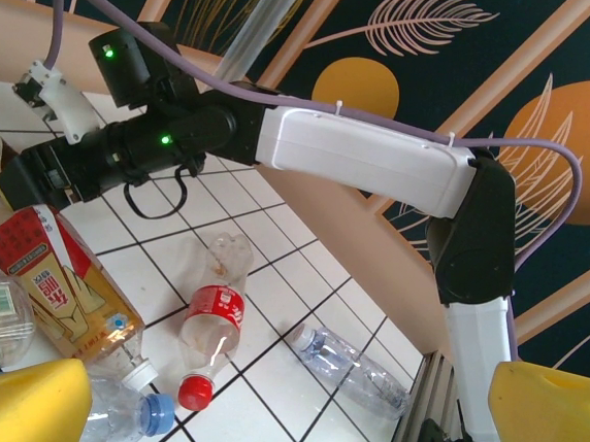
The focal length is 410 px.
- Of the spot at pixel (48, 308) and the spot at pixel (56, 148), which sits deeper in the scene?
- the spot at pixel (56, 148)
- Of the spot at pixel (389, 276) and the spot at pixel (119, 43), which sits deeper in the scene?
- the spot at pixel (389, 276)
- Of the spot at pixel (148, 185) and the spot at pixel (11, 321), which sits deeper in the scene?
- the spot at pixel (148, 185)
- distance camera the spot at pixel (532, 273)
[inches] Round it. Write numbers in words.
- twenty-nine inches
